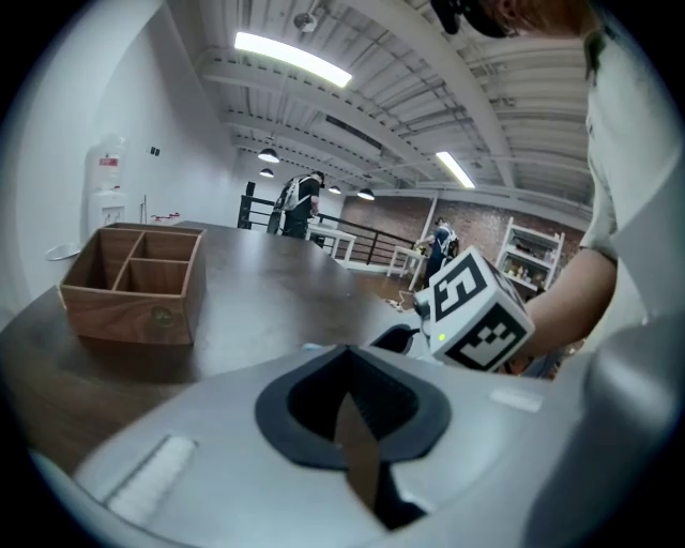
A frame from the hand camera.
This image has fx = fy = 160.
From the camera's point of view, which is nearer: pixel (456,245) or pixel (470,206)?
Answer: Pixel (456,245)
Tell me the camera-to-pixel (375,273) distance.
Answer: About 3.94 meters
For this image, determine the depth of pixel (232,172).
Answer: About 4.52 meters
